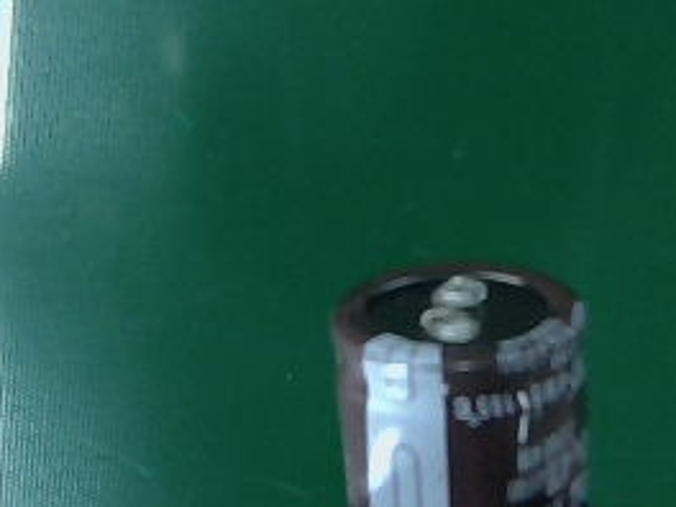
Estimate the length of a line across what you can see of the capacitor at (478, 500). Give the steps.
Real size ~ 2.8 cm
Edge pixels: (353, 505), (585, 497)
Apparent size = sqrt((585 - 353)**2 + (505 - 497)**2) = 232 px
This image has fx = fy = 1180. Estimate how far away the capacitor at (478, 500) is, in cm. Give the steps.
Depth = focal length * real size / apparent size = 1180 * 2.8 / 232 = 14.2 cm
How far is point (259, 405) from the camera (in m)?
0.239
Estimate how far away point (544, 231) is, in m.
0.238
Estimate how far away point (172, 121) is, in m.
0.225
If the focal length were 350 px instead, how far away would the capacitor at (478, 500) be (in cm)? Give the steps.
Depth = focal length * real size / apparent size = 350 * 2.8 / 232 = 4.2 cm
